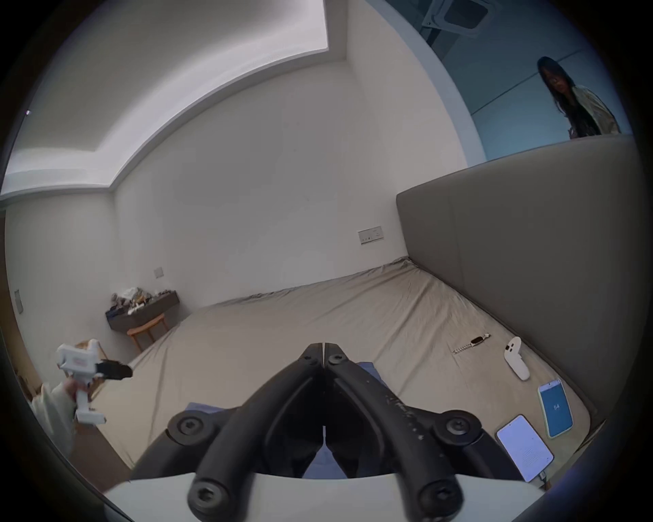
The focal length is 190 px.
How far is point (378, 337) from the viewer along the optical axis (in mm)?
655

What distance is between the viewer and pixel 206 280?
1572mm

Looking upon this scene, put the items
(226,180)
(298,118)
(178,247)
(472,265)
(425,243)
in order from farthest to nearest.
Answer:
(178,247), (226,180), (298,118), (425,243), (472,265)

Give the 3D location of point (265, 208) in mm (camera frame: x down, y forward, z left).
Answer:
(-410, 1406, 472)

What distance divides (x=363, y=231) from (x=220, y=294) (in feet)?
4.497

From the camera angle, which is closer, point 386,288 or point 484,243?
point 484,243

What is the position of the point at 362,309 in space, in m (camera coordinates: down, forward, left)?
(0.229, 0.895, -0.171)

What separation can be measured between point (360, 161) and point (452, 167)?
736 mm

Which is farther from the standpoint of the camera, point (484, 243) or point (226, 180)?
point (226, 180)

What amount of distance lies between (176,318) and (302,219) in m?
1.841

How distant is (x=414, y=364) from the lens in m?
0.471

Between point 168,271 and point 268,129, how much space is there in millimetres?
1708

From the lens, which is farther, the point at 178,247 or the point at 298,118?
the point at 178,247

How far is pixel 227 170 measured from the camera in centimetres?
134.8

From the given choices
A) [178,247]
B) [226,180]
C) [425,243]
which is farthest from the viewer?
[178,247]

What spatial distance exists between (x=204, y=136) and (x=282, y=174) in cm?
91.0

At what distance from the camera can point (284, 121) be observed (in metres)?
1.246

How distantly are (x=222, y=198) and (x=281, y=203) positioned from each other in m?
0.523

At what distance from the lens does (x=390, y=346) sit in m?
0.588

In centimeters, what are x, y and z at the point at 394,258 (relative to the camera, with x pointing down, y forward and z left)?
(-2.4, 143.3, -52.6)

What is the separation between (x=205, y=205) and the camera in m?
1.419

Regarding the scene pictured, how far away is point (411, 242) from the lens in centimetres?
121.5

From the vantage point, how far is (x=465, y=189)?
0.498m
